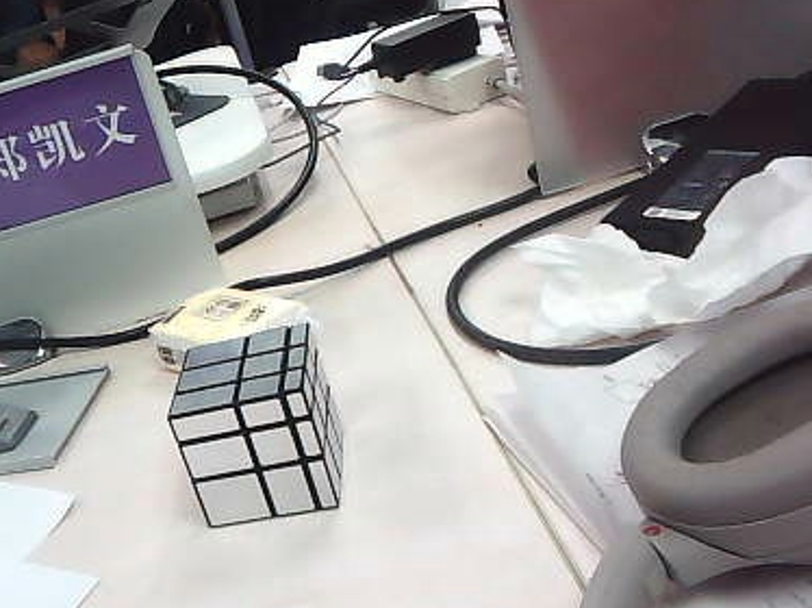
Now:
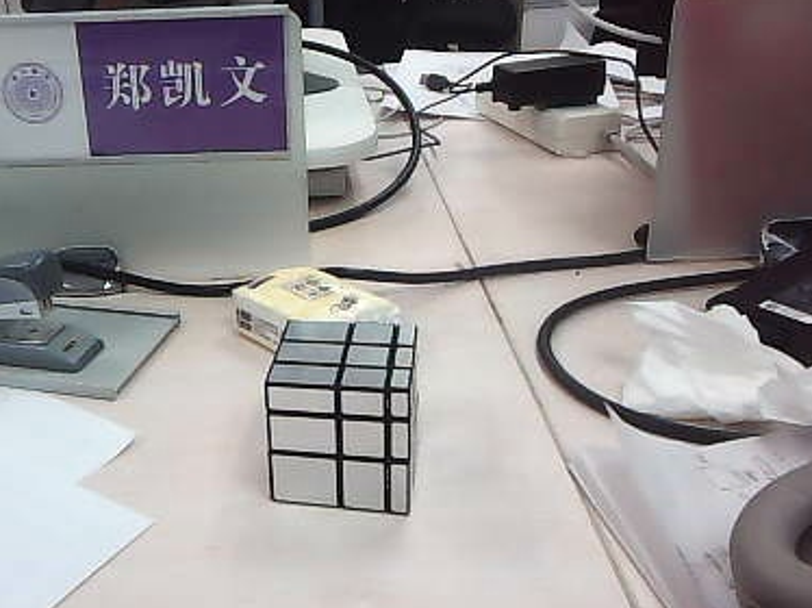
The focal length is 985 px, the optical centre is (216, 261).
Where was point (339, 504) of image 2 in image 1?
[272, 514]
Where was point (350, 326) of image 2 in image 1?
[246, 340]
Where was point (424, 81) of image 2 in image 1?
[321, 72]
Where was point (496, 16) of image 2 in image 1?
out of view
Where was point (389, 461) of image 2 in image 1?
[305, 460]
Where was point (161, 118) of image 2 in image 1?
[42, 182]
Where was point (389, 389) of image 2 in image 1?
[284, 393]
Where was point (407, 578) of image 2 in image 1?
[342, 571]
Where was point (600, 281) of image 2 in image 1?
[500, 227]
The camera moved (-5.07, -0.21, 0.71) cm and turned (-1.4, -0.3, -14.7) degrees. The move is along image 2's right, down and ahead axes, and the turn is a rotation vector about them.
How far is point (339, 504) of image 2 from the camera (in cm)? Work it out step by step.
Same point in image 1: (272, 514)
Lens distortion: small
Without the rotation = (272, 514) rotated by (1.4, 0.3, 14.7) degrees = (214, 495)
Disparity in x = 214 − 339 = -125 px
Pixels from centre = 214 − 216 = -2 px
Depth = (focal length × move right − pixels from centre × move ahead) / disparity = (985 × (-5.07) − (-2) × 0.71) / (-125) = (-4993.95 − (-1.42)) / (-125) = -4992.53 / (-125) = 39.9 cm
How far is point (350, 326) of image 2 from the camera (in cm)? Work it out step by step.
Same point in image 1: (246, 340)
Lens distortion: small
Without the rotation = (246, 340) rotated by (1.4, 0.3, 14.7) degrees = (233, 322)
Disparity in x = 233 − 350 = -117 px
Pixels from centre = 233 − 216 = 17 px
Depth = (focal length × move right − pixels from centre × move ahead) / disparity = (985 × (-5.07) − 17 × 0.71) / (-117) = (-4993.95 − 12.07) / (-117) = -5006.02 / (-117) = 42.8 cm
